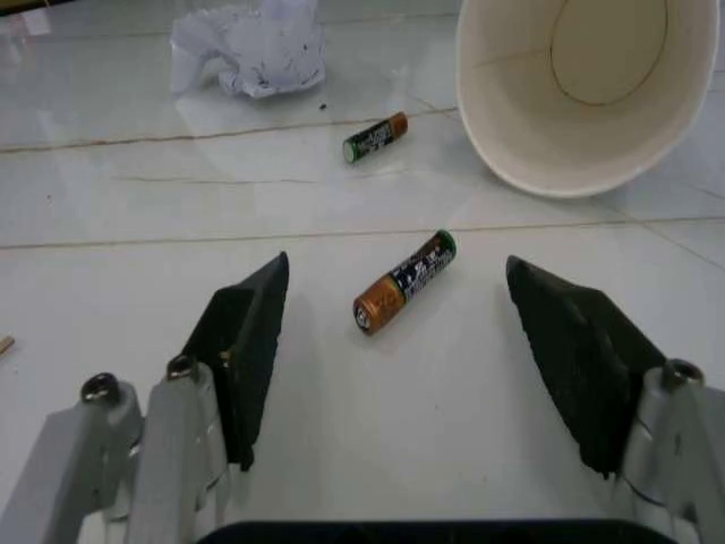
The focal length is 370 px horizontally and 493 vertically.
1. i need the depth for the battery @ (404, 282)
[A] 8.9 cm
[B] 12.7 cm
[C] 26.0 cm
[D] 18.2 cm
B
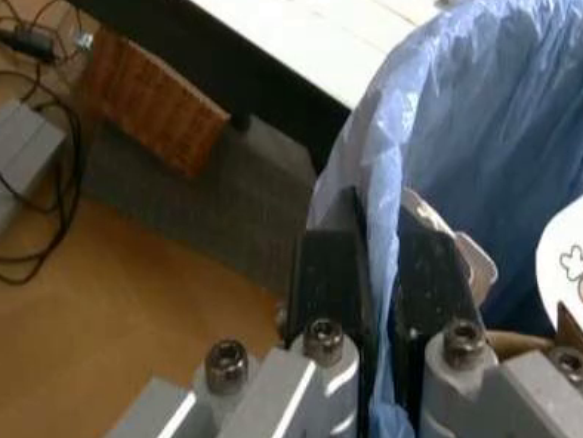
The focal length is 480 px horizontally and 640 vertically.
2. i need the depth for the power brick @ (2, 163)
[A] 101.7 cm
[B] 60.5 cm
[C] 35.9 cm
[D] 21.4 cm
A
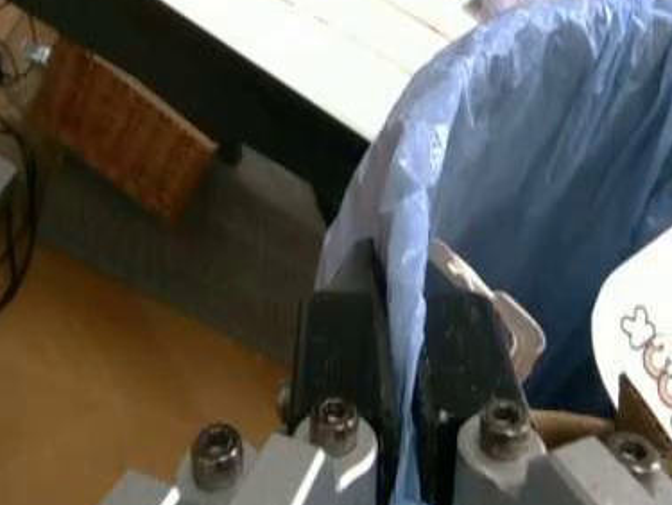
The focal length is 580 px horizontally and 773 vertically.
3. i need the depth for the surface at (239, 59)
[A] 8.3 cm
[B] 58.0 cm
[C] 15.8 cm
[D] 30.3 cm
D
